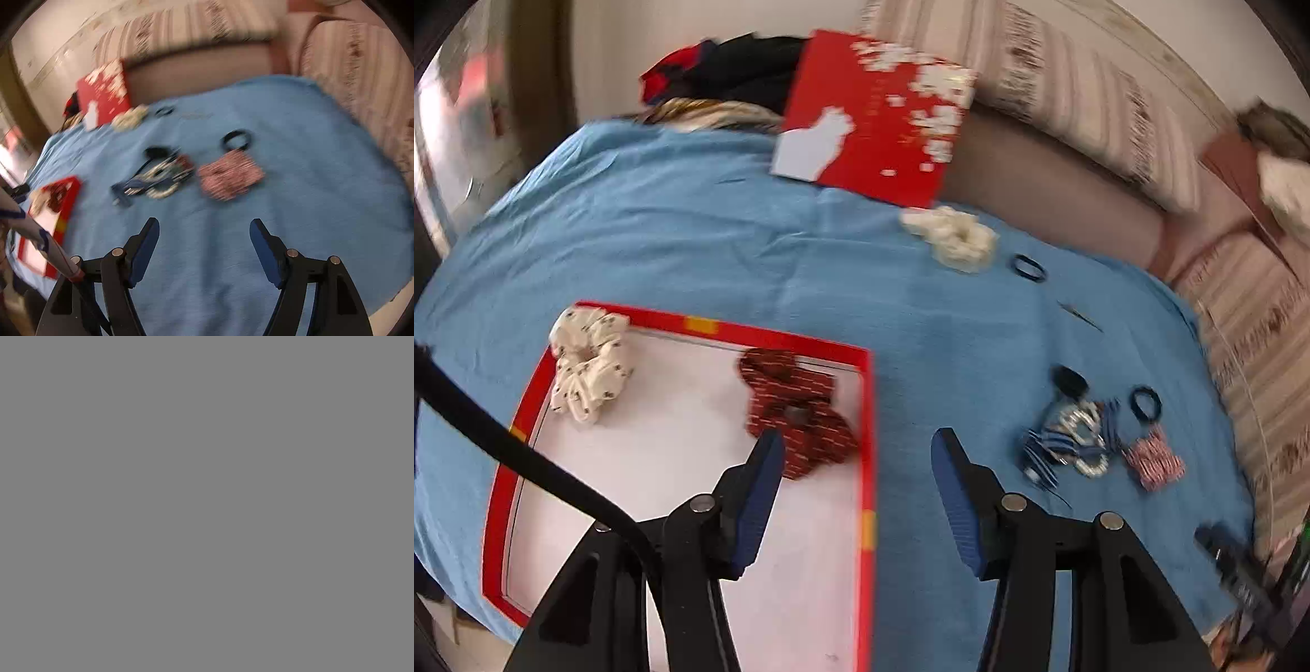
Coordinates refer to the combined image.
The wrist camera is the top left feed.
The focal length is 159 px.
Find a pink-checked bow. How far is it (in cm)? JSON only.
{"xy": [230, 175], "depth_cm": 21.2}
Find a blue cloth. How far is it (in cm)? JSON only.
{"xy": [297, 124], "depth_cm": 29.4}
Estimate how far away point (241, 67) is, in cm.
46.6
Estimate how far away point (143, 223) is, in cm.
22.5
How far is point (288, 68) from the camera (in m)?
0.455
